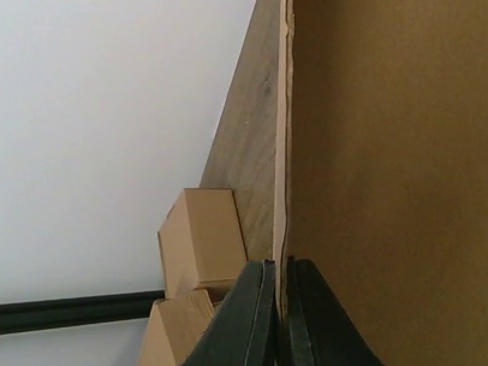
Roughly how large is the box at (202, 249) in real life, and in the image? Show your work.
Actual size ≈ 11.1 cm
Opposite edges: (202, 189), (202, 287)
Size in pixels = 287 - 189 = 98 px
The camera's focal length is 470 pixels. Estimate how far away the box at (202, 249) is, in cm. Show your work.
Depth = focal length * actual size / size in pixels = 470 * 11.1 / 98 = 53.2 cm
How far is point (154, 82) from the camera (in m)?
0.60
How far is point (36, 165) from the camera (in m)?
0.58
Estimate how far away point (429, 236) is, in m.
0.15
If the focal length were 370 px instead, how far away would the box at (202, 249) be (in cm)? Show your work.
Depth = focal length * actual size / size in pixels = 370 * 11.1 / 98 = 41.9 cm
